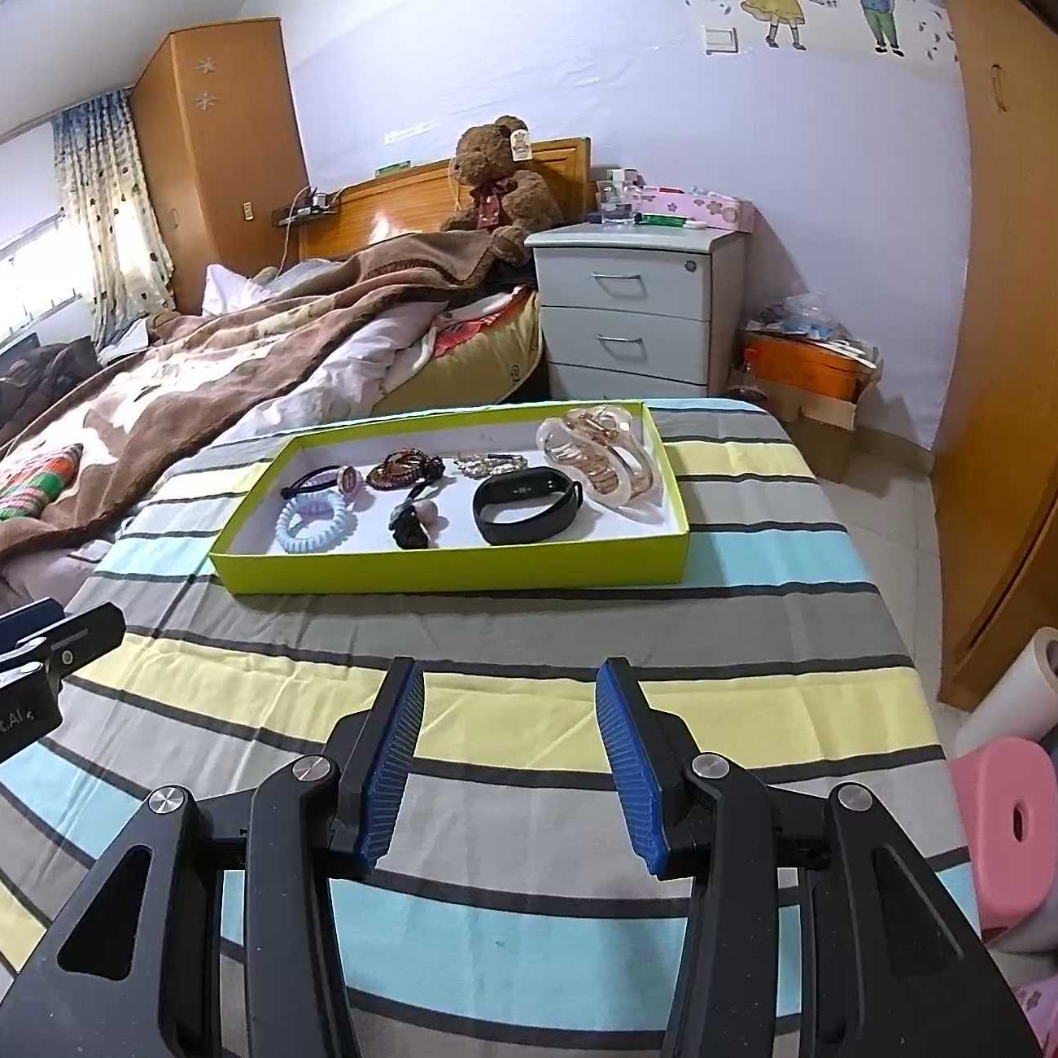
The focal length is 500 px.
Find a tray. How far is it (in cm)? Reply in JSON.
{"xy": [606, 548], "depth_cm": 23.6}
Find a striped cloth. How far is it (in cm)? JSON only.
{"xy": [511, 924], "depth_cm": 13.8}
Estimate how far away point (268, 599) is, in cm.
28.0
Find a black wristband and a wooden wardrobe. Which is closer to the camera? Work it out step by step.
Black wristband: pixel (534, 483), depth ≈ 30.8 cm
Wooden wardrobe: pixel (204, 174), depth ≈ 137.5 cm
Depths: 30.8 < 137.5
Answer: black wristband
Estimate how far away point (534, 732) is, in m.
0.198
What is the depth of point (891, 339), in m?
0.932
